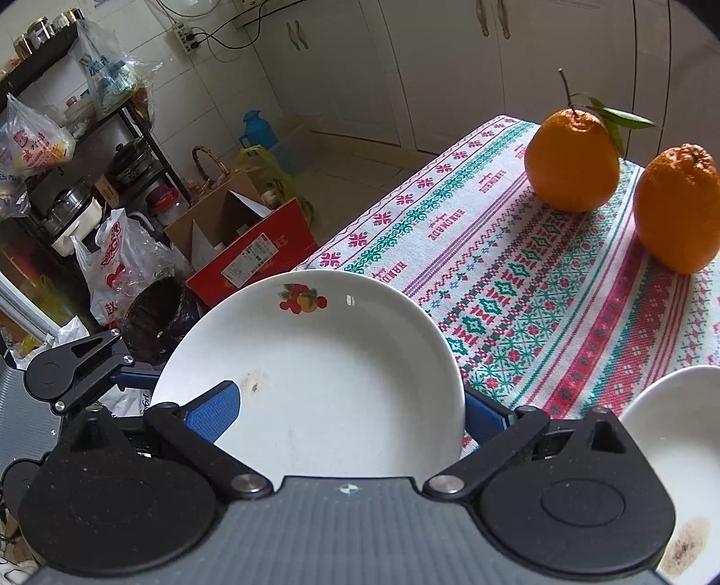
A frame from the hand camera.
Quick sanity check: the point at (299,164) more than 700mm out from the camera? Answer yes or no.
Yes
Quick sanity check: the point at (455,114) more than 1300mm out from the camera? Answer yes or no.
No
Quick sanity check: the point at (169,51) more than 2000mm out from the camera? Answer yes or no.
No
